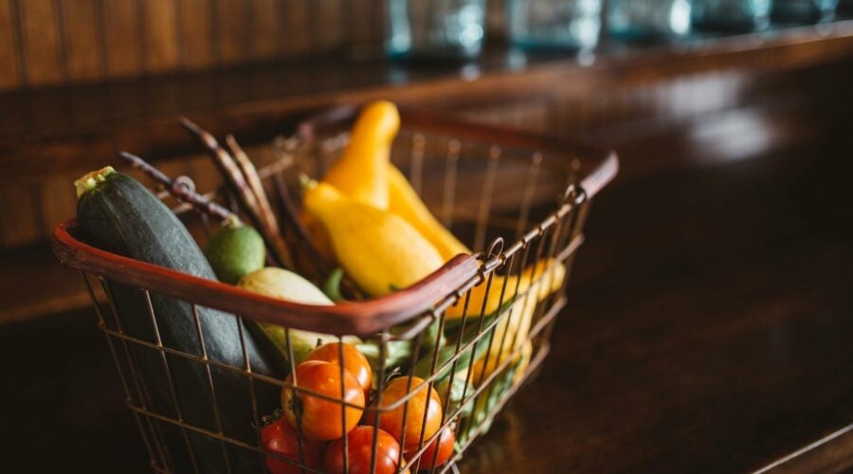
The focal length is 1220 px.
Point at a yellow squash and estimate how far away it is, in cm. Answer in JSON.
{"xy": [372, 242], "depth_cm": 92.7}
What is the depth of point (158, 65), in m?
1.299
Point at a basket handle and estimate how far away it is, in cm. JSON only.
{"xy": [268, 306], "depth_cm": 66.2}
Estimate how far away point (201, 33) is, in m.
1.331
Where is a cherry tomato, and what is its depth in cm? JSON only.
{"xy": [318, 407], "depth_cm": 71.2}
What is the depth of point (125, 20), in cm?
126.6
